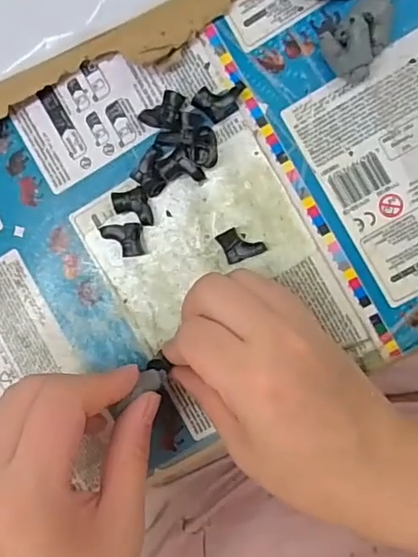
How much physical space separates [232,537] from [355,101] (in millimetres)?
270

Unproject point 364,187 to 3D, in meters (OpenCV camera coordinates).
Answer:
(0.074, -0.044, 0.249)

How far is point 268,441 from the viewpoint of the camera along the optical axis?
204 millimetres

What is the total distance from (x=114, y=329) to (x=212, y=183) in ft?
0.297

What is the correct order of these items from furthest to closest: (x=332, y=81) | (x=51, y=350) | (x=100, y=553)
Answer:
1. (x=51, y=350)
2. (x=332, y=81)
3. (x=100, y=553)

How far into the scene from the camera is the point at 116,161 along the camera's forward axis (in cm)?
26.7

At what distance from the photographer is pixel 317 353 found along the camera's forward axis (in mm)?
214

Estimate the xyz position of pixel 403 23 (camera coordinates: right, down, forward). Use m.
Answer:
(0.089, -0.117, 0.237)

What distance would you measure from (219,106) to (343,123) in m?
0.060

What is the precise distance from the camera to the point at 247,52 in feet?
0.820

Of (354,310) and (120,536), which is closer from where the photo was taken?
(120,536)

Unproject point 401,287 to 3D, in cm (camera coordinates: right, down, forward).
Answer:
(9.2, 0.4, 25.0)

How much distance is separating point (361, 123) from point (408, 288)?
8.2 cm

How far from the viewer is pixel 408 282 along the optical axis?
0.818 ft

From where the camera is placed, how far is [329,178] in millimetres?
251

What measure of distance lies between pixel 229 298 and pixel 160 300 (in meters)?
0.055

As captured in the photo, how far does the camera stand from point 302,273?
0.845ft

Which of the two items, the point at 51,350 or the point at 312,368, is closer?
the point at 312,368

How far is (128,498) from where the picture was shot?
0.219 meters

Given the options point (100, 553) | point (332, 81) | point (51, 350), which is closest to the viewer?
point (100, 553)

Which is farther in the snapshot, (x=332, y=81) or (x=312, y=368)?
(x=332, y=81)

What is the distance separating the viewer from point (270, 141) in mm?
252

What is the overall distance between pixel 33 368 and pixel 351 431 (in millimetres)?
167
